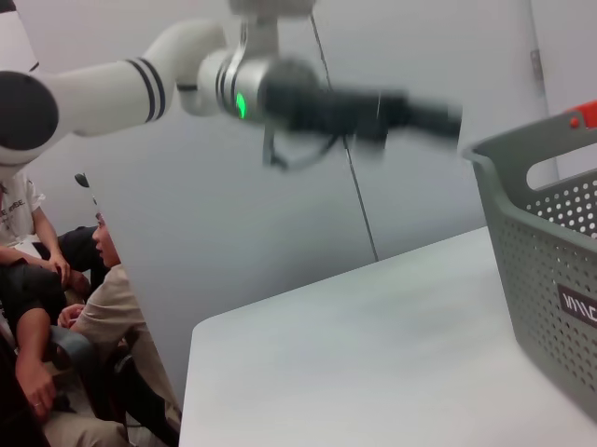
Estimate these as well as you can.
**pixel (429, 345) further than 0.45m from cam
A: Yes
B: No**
A

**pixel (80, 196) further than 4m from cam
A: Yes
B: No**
B

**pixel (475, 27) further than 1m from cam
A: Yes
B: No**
B

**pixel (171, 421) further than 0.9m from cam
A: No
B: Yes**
B

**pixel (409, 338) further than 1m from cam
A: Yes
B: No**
B

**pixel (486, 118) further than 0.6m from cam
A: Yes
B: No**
A

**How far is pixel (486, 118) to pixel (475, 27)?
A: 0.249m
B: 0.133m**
B

